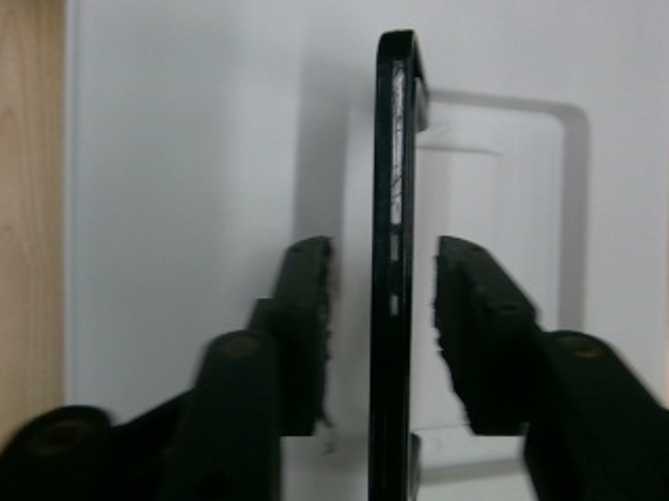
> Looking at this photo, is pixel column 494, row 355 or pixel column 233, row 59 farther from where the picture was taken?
pixel column 233, row 59
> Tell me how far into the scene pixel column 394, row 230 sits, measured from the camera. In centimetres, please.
about 8.7 centimeters
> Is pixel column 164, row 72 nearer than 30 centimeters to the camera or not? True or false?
true
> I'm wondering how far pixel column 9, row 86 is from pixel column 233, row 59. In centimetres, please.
about 15.1 centimeters
